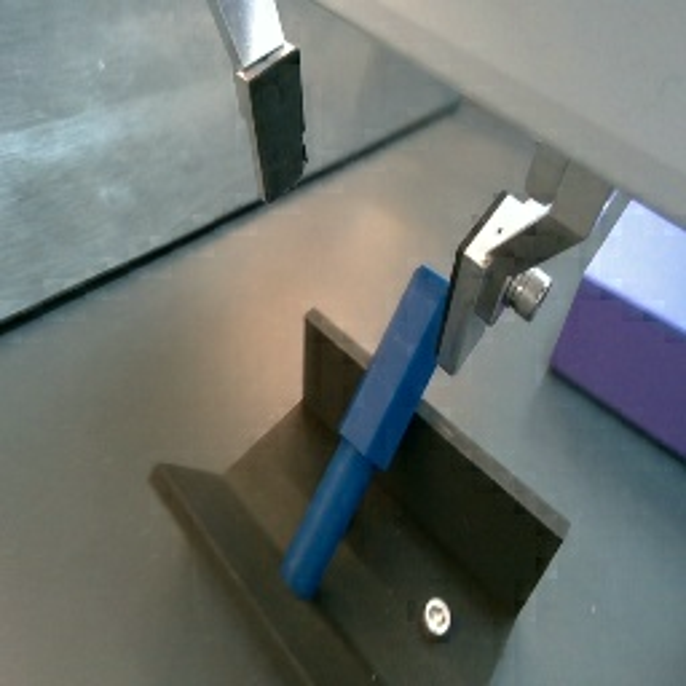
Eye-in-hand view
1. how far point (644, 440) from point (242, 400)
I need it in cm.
22.0 centimeters
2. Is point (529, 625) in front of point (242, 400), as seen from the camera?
yes
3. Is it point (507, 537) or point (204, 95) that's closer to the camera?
point (507, 537)
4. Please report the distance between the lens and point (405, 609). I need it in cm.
15.8 centimeters
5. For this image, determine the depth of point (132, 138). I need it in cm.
29.0 centimeters
